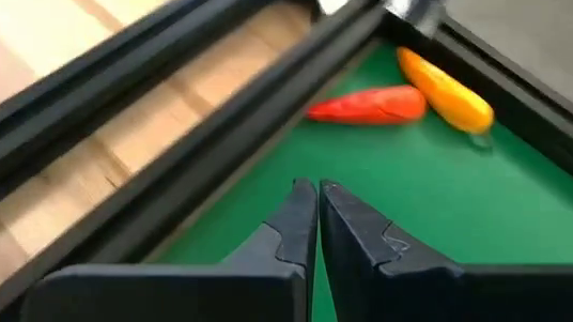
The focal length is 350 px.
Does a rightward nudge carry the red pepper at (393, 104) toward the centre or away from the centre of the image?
away from the centre

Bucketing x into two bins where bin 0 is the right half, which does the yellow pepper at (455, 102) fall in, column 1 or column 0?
column 0

